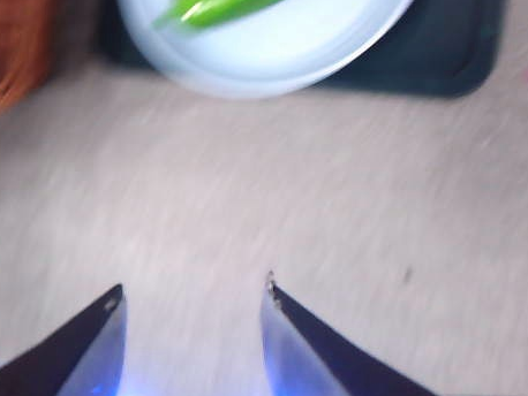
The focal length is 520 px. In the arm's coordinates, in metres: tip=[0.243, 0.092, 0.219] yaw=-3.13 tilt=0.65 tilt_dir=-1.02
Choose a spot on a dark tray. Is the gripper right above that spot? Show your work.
Dark tray: pixel (440, 50)
Going straight down, the gripper lands at: (313, 292)
Offset right in the picture ≈ 0.081 m
Offset up in the picture ≈ 0.143 m
Picture right, in the arm's axes = (cos(yaw), sin(yaw)) = (cos(-3.13), sin(-3.13)) = (-1.000, -0.012)
Picture up, in the arm's axes = (-sin(yaw), cos(yaw)) = (0.012, -1.000)
Move = offset right × picture right + offset up × picture up = 0.081 × (-1.000, -0.012) + 0.143 × (0.012, -1.000) = (-0.079, -0.144) m
Goal = tip + move = (0.243, 0.092) + (-0.079, -0.144) = (0.164, -0.052) m
Distance to move = √((-0.079)² + (-0.144)²) = 0.164 m
Lined up (within 0.02 m)? 0.164 ≥ 0.02, so no
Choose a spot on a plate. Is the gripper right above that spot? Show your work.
Plate: pixel (286, 46)
Going straight down, the gripper lands at: (313, 292)
Offset right in the picture ≈ -0.009 m
Offset up in the picture ≈ 0.158 m
Picture right, in the arm's axes = (cos(yaw), sin(yaw)) = (cos(-3.13), sin(-3.13)) = (-1.000, -0.012)
Picture up, in the arm's axes = (-sin(yaw), cos(yaw)) = (0.012, -1.000)
Move = offset right × picture right + offset up × picture up = -0.009 × (-1.000, -0.012) + 0.158 × (0.012, -1.000) = (0.011, -0.158) m
Goal = tip + move = (0.243, 0.092) + (0.011, -0.158) = (0.254, -0.066) m
Distance to move = √(0.011² + (-0.158)²) = 0.158 m
Lined up (within 0.02 m)? 0.158 ≥ 0.02, so no
